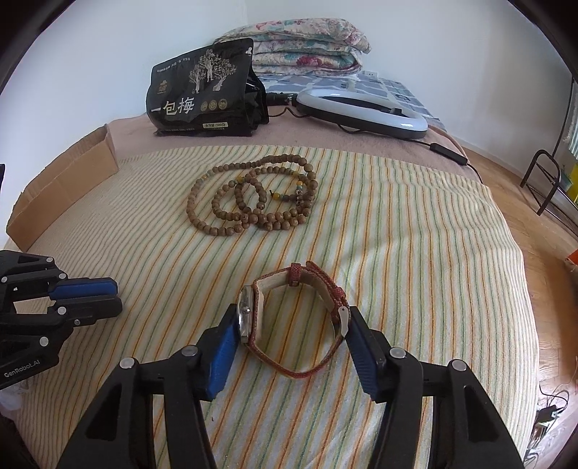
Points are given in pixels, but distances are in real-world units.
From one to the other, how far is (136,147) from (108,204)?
0.194 m

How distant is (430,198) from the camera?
0.188 m

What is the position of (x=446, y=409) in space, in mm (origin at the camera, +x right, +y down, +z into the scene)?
(53, 54, 46)

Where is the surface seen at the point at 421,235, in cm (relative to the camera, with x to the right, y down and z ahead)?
(10.6, -1.2, 15.8)

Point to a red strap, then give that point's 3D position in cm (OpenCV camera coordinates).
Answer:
(300, 317), at (0.6, 3.9, 12.6)

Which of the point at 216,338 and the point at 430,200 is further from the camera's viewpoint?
the point at 430,200

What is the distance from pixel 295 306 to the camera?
0.130 metres

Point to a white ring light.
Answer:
[361,111]

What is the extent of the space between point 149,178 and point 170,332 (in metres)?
0.208

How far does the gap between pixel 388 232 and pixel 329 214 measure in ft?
0.163

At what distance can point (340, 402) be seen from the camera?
3.74 inches

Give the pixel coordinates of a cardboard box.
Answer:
[64,180]

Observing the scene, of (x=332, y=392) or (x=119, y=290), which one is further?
(x=119, y=290)

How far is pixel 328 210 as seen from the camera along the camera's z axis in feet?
0.585

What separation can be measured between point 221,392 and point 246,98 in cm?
32.1

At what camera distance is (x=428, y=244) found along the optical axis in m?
0.153

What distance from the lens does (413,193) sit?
190mm

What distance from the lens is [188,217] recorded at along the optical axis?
0.179 m

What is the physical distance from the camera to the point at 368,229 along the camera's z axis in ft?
0.543

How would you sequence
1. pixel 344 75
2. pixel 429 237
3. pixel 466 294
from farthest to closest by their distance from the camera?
pixel 344 75, pixel 429 237, pixel 466 294
